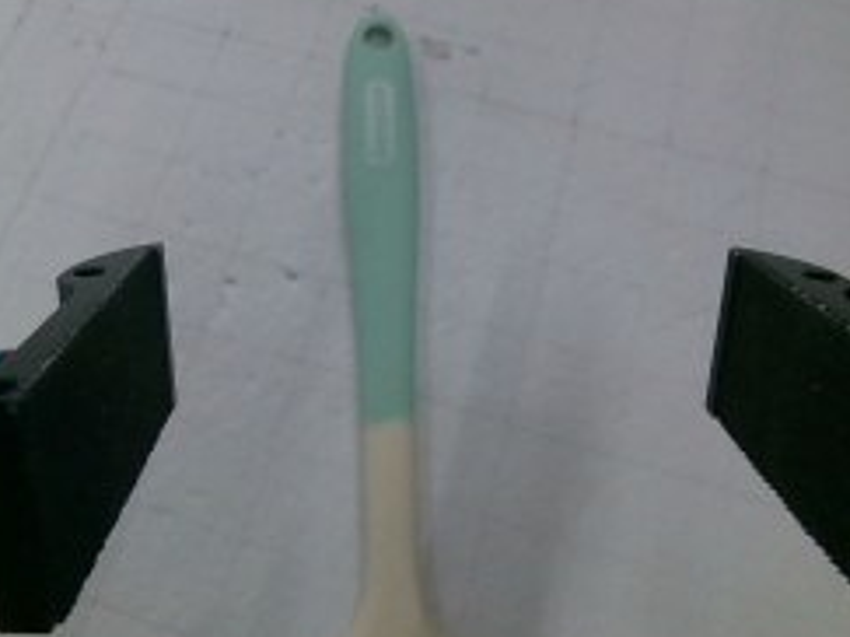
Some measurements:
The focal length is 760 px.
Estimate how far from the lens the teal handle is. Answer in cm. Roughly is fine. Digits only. 19
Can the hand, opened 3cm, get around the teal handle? yes
